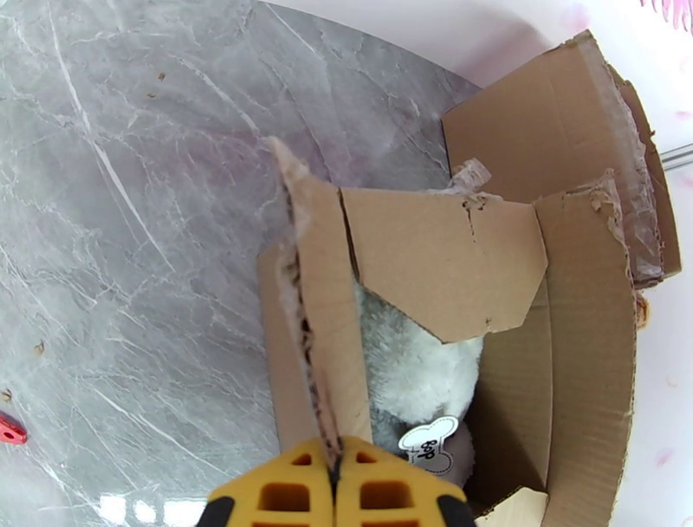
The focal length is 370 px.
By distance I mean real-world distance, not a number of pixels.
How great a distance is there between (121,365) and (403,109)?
37.6 cm

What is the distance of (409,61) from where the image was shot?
0.399m

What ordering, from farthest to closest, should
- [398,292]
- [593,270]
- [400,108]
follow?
[400,108], [593,270], [398,292]

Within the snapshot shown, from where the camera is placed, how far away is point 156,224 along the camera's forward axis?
0.253 meters

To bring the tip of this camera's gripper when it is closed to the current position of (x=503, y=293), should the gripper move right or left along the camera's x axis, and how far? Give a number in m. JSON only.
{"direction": "right", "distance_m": 0.078}

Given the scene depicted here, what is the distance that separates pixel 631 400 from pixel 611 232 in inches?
3.64

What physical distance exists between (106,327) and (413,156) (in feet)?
1.102

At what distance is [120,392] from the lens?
224 millimetres

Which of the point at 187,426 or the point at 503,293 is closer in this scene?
the point at 503,293

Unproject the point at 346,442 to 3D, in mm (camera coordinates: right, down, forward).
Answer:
(2, 43, 85)

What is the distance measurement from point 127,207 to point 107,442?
18.4cm

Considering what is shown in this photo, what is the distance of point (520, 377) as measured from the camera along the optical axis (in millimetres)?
211

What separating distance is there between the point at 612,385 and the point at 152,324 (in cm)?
30.6

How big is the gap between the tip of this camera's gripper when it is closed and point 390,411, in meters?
0.095

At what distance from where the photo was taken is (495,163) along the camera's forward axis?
0.331m

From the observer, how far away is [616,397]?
0.474ft

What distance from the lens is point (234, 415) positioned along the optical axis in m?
0.261

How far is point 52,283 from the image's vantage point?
8.22 inches

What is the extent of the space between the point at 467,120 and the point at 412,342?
0.968ft

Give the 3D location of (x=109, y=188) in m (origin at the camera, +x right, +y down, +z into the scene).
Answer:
(-0.179, -0.065, 0.237)

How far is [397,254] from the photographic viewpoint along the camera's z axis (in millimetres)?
145

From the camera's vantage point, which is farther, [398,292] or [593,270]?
[593,270]

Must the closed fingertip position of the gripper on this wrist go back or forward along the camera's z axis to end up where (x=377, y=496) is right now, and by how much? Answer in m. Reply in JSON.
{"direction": "back", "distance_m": 0.021}

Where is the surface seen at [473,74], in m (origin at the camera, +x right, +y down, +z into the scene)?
(0.192, -0.279, 0.433)

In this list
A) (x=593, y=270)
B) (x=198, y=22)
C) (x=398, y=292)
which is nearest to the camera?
(x=398, y=292)

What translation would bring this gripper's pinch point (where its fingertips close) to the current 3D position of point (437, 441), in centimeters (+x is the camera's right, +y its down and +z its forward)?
(5.6, 5.1, 10.0)

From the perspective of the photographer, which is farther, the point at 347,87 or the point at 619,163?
the point at 347,87
